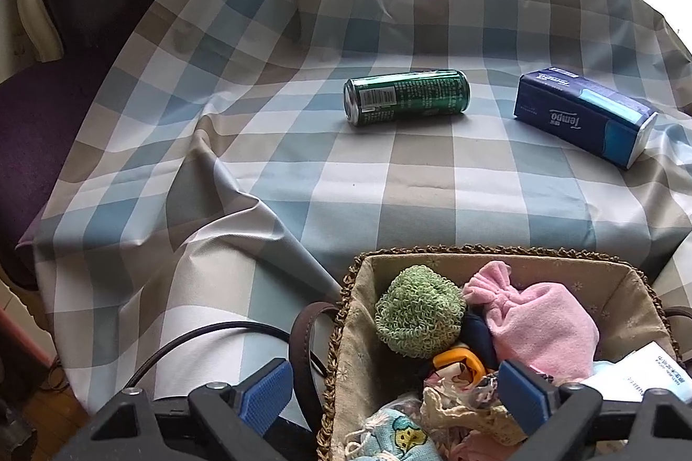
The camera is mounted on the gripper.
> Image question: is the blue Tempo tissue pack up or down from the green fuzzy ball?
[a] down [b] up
[b] up
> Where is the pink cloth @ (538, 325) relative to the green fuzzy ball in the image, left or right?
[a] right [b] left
[a] right
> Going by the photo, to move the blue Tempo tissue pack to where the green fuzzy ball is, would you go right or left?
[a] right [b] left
[b] left
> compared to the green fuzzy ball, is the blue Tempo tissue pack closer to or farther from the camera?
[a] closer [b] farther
[b] farther
